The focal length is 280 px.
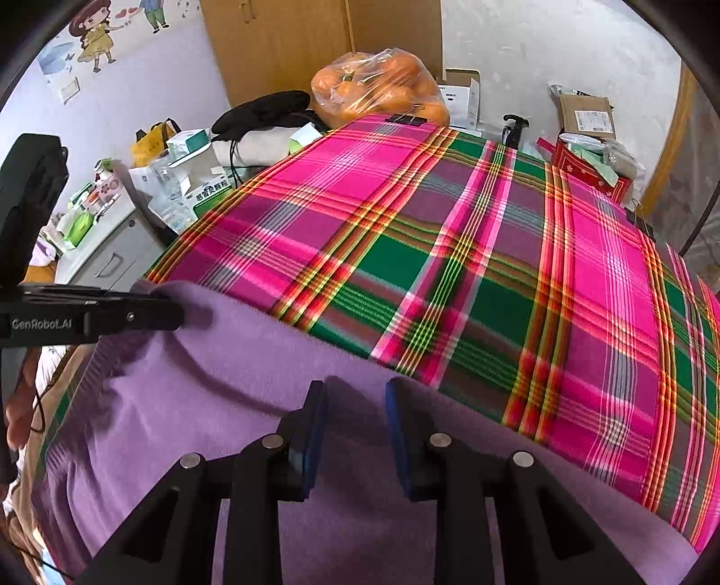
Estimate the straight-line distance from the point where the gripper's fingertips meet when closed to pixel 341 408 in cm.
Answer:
1.3

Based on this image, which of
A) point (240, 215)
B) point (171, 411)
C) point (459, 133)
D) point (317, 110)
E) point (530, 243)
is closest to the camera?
point (171, 411)

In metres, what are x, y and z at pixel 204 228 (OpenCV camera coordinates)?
(-0.141, -0.081, 0.218)

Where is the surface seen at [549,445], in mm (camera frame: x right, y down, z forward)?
(96, 65, 102)

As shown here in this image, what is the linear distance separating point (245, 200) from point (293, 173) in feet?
0.186

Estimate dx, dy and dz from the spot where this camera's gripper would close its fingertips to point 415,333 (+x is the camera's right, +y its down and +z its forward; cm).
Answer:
(3.0, -2.7, 1.6)

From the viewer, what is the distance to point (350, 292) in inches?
6.44

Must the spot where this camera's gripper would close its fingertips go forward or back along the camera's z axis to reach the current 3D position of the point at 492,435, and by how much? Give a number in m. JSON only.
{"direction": "back", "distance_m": 0.027}

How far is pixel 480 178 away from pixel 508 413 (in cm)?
20.8

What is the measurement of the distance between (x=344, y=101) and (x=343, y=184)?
380mm

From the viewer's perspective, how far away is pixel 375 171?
0.233 meters

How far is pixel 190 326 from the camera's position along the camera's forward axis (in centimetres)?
15.2

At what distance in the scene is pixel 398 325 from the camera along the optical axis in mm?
149

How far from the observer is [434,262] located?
0.554 ft

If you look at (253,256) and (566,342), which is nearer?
(566,342)

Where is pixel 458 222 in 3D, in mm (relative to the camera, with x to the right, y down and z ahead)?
(75, -69, 186)

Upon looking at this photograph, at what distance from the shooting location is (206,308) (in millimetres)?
154

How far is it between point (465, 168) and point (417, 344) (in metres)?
0.196

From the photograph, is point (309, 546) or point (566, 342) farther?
point (566, 342)

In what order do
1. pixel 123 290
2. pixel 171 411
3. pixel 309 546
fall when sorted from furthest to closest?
pixel 123 290, pixel 171 411, pixel 309 546

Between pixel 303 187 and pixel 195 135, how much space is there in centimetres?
47.4

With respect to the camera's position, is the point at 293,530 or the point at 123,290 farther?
the point at 123,290

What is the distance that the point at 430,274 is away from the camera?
0.164 metres

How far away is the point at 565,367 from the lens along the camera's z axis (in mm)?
122

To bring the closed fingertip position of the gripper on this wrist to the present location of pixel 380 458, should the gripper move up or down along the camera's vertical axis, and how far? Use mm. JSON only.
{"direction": "down", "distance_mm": 25}

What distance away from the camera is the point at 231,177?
1.348 ft

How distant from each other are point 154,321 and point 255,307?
6.7 cm
